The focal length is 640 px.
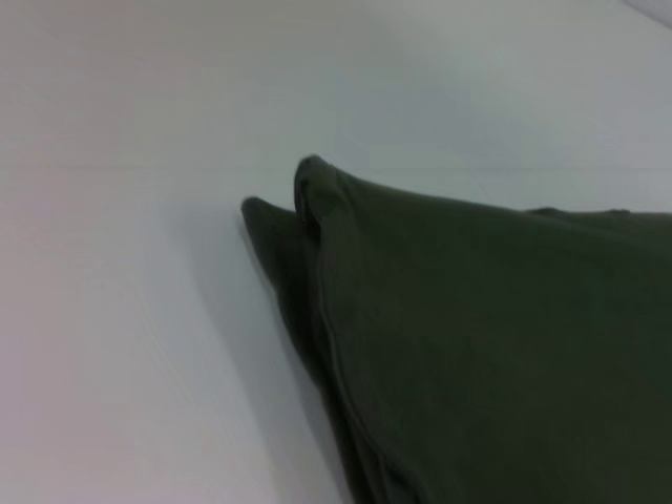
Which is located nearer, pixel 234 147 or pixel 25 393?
pixel 25 393

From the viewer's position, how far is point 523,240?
39.2cm

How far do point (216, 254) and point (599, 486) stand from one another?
19.8 cm

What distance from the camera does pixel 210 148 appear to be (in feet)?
1.293

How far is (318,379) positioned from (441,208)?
0.554 feet

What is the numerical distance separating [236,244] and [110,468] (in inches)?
5.39

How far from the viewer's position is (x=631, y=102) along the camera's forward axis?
670 millimetres

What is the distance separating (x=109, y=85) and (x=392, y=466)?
316mm

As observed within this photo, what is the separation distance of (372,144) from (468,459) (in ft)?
0.838

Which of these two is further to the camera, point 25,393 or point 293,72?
point 293,72

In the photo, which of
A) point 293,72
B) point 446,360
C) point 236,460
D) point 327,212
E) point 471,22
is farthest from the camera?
point 471,22

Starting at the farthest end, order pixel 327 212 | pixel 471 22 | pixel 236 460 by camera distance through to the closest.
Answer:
1. pixel 471 22
2. pixel 327 212
3. pixel 236 460

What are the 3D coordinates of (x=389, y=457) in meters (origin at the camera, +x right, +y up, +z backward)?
(0.023, -0.076, -0.243)

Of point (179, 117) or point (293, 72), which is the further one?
point (293, 72)

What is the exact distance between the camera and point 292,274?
1.040 ft

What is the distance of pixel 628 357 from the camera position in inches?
13.02

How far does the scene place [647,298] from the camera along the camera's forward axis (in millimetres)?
379

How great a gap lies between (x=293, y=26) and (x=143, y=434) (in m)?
0.464

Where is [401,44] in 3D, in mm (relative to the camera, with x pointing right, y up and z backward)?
(72, 210, -637)

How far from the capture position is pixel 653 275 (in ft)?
1.309

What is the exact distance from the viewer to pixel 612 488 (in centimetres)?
26.2

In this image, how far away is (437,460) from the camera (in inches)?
9.72

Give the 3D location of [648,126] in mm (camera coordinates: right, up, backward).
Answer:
(308, 125, -624)
